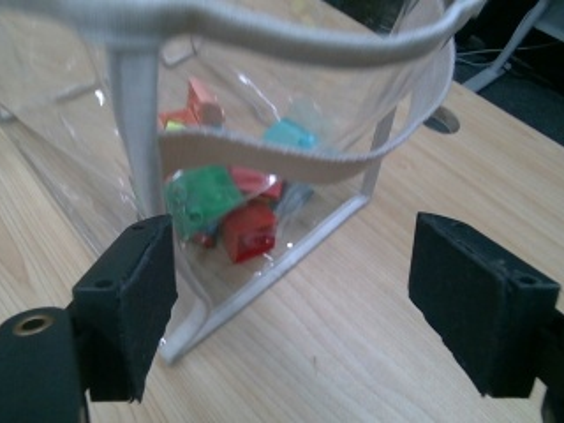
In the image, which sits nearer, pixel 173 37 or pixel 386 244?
pixel 173 37

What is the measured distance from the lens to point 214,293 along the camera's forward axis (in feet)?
0.819

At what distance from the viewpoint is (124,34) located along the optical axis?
73mm

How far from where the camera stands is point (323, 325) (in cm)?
25.3

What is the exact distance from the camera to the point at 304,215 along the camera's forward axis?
301mm

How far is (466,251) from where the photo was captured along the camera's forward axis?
79mm

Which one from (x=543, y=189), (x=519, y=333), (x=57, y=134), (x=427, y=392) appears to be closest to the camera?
(x=519, y=333)

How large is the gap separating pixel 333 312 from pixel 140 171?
19.6 cm

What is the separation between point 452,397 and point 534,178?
0.820ft

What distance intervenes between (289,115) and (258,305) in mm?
195

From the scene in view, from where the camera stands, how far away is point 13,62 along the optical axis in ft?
1.108

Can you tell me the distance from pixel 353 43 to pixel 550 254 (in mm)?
328

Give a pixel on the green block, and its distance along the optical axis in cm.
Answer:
[201, 200], 22.0 cm

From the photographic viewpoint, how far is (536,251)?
0.332 meters

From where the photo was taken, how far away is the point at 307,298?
0.860 feet

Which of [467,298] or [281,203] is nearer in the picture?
[467,298]

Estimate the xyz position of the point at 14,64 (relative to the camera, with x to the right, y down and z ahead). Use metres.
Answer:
(-0.246, -0.136, 0.337)

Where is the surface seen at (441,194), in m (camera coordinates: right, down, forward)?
(0.141, -0.015, 0.348)
